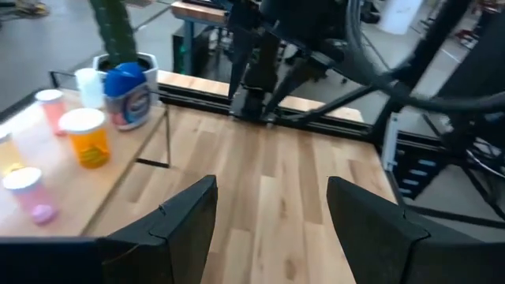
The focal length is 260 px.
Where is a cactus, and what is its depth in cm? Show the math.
Position in the image: (111, 13)
Endpoints: (100, 34), (129, 25)
Apparent size = sqrt((129 - 100)**2 + (34 - 25)**2) = 30 px
Physical size ~ 6.2 cm
Depth = focal length * physical size / apparent size = 260 * 6.2 / 30 = 53.7 cm
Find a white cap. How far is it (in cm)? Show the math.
Position in the image: (81, 121)
Endpoints: (59, 121), (104, 121)
Apparent size = 104 - 59 = 45 px
Physical size ~ 5.1 cm
Depth = focal length * physical size / apparent size = 260 * 5.1 / 45 = 29.5 cm
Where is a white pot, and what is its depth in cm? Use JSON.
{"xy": [153, 70], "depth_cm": 57.1}
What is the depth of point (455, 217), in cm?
174.5
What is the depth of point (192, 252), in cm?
7.4
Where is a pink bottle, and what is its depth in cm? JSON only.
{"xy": [21, 181], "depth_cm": 23.2}
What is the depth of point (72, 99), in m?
0.430
